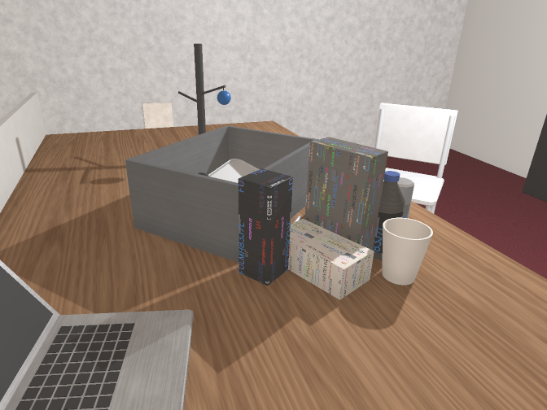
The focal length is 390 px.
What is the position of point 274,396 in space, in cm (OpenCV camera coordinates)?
(0.2, 25.1, 50.9)

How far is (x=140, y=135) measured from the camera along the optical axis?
5.584ft

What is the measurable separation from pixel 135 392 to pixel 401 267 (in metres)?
0.49

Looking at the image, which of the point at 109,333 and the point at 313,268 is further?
the point at 313,268

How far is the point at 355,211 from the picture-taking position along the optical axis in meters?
0.75

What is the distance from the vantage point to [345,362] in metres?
0.57

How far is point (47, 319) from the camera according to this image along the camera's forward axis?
591 mm

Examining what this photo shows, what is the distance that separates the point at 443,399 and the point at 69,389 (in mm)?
485

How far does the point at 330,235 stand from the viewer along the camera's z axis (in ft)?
2.55

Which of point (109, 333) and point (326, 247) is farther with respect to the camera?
point (326, 247)

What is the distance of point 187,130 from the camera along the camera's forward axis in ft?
5.92

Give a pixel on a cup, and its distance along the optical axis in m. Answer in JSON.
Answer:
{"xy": [404, 250], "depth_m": 0.704}

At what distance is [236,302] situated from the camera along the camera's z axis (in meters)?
0.68

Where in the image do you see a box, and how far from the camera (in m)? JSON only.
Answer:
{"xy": [328, 259], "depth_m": 0.697}

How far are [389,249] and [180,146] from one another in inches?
22.51

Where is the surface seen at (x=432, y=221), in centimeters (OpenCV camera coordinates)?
(40.4, 4.2, 99.8)

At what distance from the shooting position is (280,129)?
6.105 ft

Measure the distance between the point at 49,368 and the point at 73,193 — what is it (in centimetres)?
68.8
